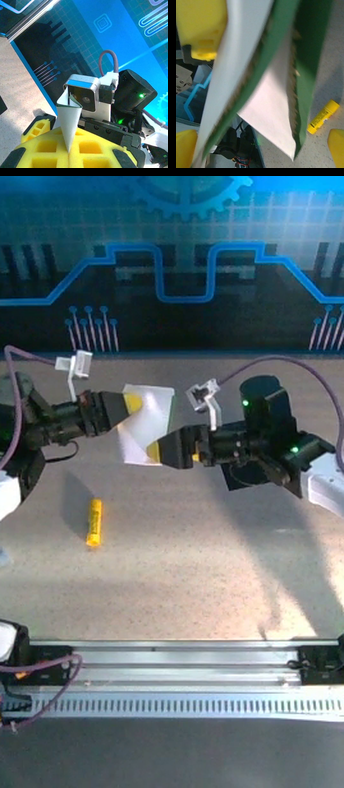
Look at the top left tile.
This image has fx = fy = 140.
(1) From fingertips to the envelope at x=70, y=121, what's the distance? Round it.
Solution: 0.03 m in a straight line.
